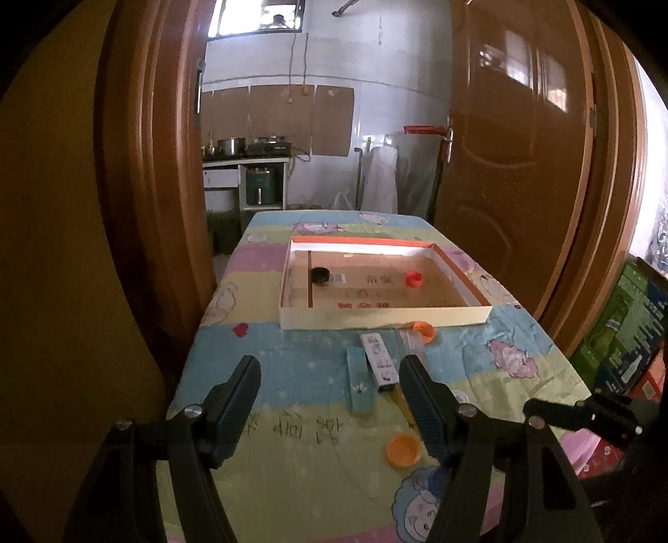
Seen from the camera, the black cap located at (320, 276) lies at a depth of 39.0 cm.
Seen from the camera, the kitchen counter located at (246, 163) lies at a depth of 159.5 cm.
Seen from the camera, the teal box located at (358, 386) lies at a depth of 23.6 cm.
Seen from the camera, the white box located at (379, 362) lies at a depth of 26.3 cm.
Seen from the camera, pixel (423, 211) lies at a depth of 145.5 cm.
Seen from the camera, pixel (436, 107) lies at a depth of 183.1 cm.
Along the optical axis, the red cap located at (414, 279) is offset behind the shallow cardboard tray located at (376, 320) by 9.4 cm.
